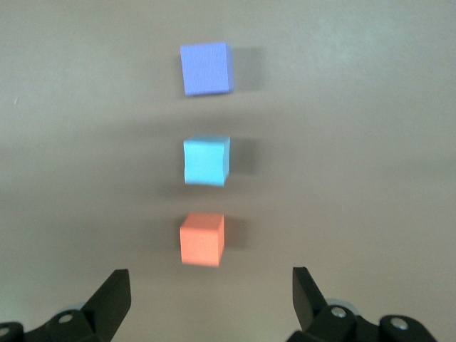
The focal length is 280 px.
EE-frame vertical error the blue block @ (208, 73) (inches): up by 6.5
end effector to the blue block @ (208, 73) axial (inches): 8.4
forward gap from fingertips along the gripper's axis to the orange block @ (201, 229) (inches): 10.7
